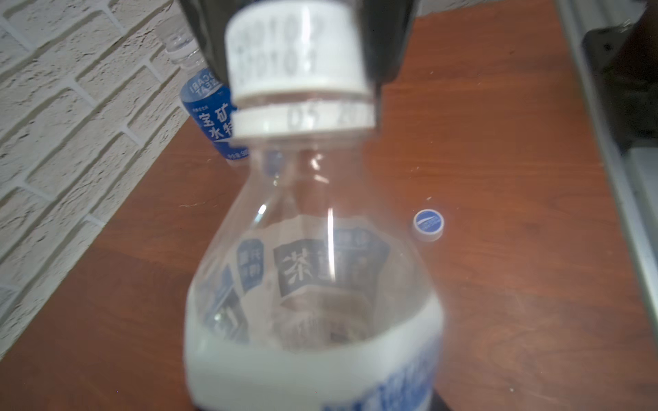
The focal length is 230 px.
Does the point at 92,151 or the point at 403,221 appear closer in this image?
the point at 403,221

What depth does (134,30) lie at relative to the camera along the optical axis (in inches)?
18.84

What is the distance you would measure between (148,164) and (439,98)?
1.991 feet

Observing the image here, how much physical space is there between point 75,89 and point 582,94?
78.0 centimetres

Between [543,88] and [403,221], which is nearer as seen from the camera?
[403,221]

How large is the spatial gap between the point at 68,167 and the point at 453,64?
696mm

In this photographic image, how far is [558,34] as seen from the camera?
1.168 feet

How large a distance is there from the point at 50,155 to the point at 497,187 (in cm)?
67.6

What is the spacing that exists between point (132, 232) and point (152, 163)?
19.8 cm

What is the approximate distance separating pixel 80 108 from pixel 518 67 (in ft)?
2.418

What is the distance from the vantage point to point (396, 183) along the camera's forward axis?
0.297m

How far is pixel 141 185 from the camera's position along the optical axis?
0.472 meters

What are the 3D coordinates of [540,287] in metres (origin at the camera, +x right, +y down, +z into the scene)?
(0.191, 0.062, 0.203)

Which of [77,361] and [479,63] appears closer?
[77,361]

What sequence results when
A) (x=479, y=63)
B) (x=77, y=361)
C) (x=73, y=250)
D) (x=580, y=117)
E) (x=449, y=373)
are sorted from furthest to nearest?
(x=73, y=250)
(x=479, y=63)
(x=77, y=361)
(x=580, y=117)
(x=449, y=373)

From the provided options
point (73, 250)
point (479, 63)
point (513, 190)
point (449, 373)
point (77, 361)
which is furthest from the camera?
point (73, 250)

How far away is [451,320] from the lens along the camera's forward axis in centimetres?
20.9

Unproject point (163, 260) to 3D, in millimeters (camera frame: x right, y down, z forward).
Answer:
(-243, 69, 349)

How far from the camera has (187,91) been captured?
209mm

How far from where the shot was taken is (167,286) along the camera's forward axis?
0.323 m

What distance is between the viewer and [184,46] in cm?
18.6

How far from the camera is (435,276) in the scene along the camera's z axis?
0.230m

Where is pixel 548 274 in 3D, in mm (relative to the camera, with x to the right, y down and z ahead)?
(201, 52, 206)
